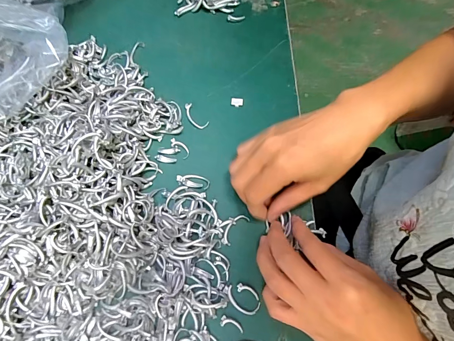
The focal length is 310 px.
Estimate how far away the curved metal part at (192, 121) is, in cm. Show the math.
Opposite edges: (185, 104), (206, 127)
Real size ~ 3.2 cm
Size in pixels = sqrt((206 - 185)**2 + (127 - 104)**2) = 31 px
Distance from the camera = focal length * real size / size in pixels = 310 * 3.2 / 31 = 32.0 cm
